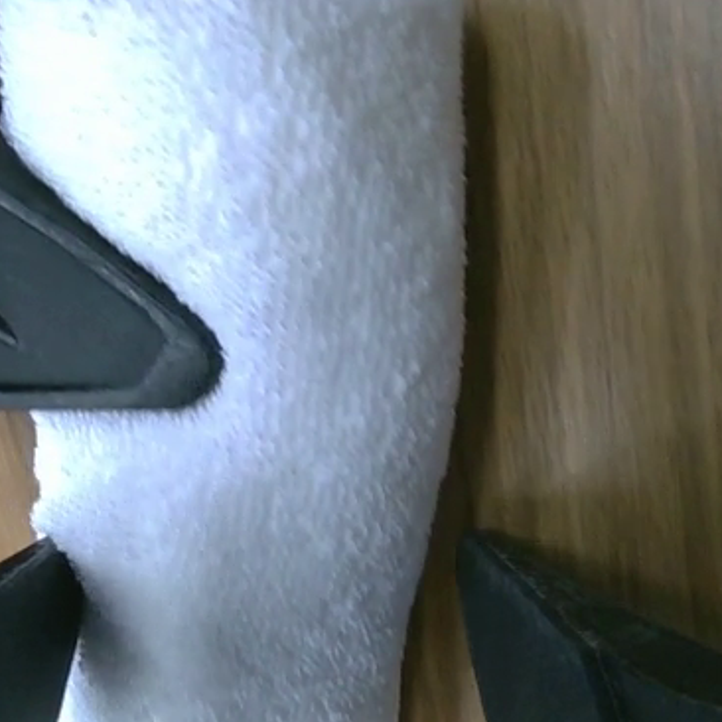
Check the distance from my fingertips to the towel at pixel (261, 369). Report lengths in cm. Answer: 4.7
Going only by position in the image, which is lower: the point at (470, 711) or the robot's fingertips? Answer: the point at (470, 711)
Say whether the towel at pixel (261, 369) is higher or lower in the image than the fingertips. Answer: higher
